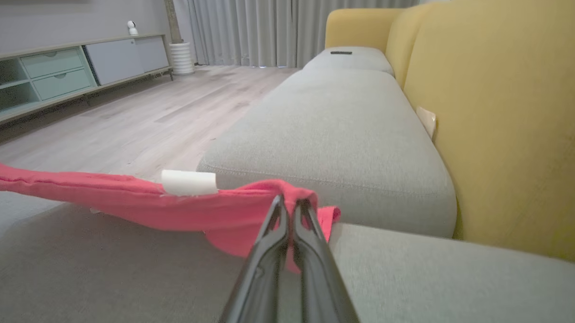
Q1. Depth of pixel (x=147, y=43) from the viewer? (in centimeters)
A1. Approx. 246.6 cm.

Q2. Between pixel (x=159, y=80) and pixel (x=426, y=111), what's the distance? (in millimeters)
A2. Approx. 3095 mm.

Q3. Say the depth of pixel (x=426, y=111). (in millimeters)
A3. Approx. 738 mm.

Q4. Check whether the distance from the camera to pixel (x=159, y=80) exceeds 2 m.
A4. Yes.

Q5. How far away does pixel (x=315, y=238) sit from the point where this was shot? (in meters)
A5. Approx. 0.075 m.

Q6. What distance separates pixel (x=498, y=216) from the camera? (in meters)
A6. Approx. 0.360 m.

